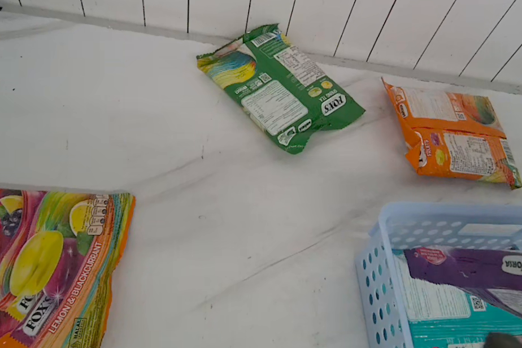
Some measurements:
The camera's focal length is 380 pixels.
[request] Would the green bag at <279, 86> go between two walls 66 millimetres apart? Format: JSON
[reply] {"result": false}
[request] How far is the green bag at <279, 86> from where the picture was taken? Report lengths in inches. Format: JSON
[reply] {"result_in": 17.9}
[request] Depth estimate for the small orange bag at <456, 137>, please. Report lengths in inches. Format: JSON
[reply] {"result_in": 18.2}
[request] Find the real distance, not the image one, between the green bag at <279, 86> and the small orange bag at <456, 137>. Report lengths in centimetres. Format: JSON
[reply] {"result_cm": 22.1}
